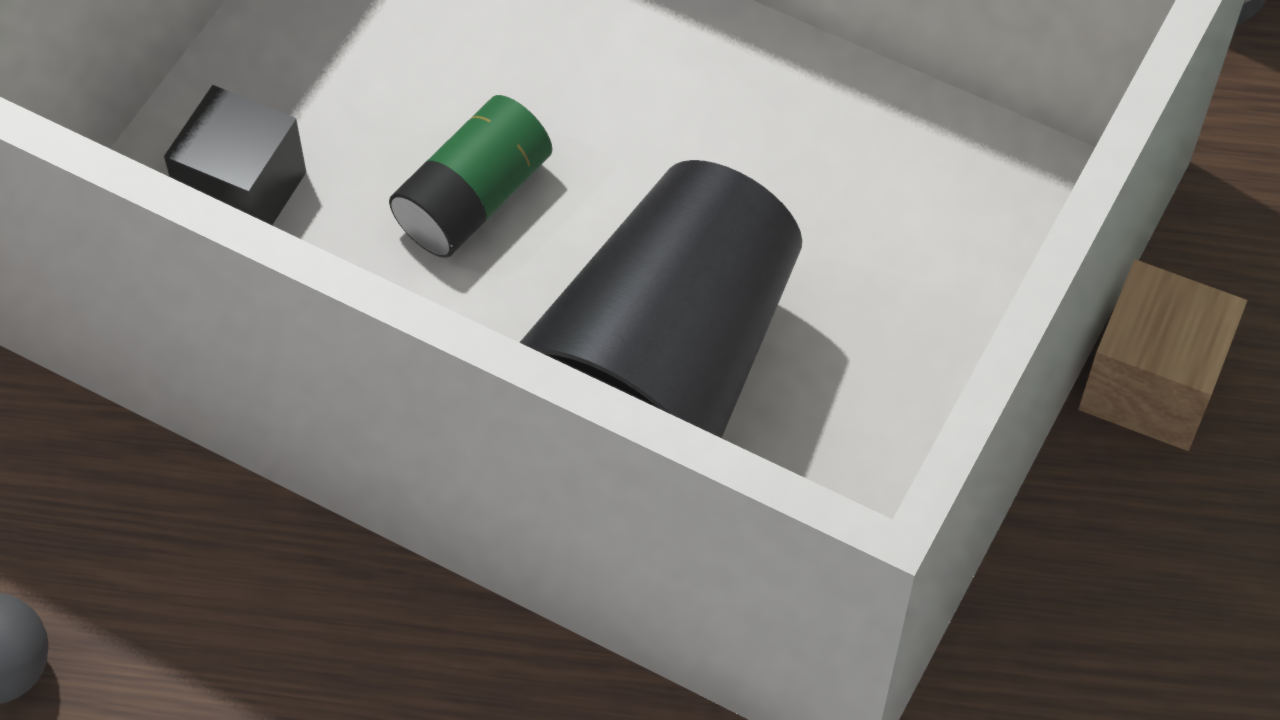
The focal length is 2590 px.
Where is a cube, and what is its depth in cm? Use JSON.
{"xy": [1161, 354], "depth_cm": 95.5}
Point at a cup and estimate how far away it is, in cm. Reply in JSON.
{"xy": [679, 294], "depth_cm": 92.4}
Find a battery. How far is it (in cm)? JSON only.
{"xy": [471, 176], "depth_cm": 100.5}
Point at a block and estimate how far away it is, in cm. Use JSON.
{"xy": [239, 154], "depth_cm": 100.2}
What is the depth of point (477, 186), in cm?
100.5
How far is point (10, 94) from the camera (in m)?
0.96
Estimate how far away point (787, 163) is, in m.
1.05
